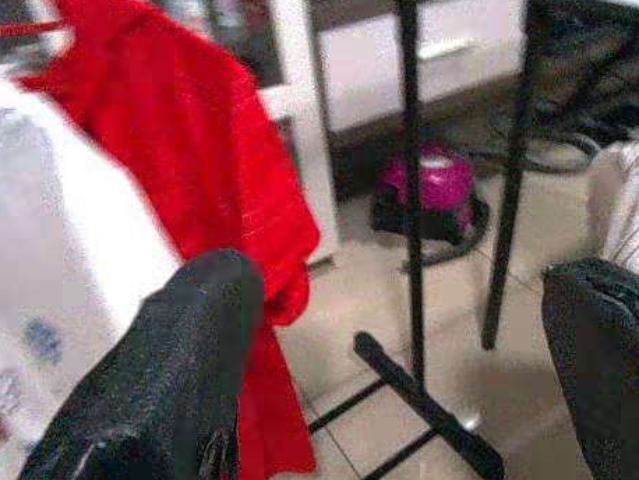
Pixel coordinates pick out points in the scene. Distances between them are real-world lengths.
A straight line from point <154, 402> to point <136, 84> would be 0.37 m long.
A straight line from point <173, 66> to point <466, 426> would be 0.80 m long.
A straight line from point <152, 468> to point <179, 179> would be 0.38 m long.
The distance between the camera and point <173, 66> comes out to 0.38 m.
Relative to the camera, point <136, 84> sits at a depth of 0.40 m.
